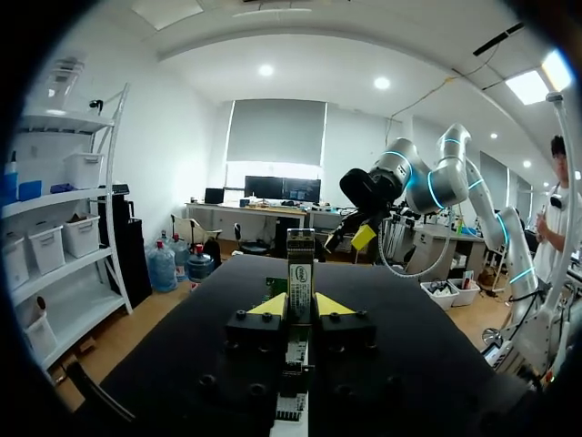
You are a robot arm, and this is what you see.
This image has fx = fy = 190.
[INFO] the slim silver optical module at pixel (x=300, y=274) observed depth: 0.4ft
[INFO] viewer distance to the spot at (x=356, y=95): 7.7ft
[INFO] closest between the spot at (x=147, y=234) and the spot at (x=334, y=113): the spot at (x=147, y=234)
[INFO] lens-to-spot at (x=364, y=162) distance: 9.6ft
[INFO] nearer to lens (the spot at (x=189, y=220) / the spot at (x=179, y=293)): the spot at (x=179, y=293)
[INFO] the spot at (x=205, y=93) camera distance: 7.6ft
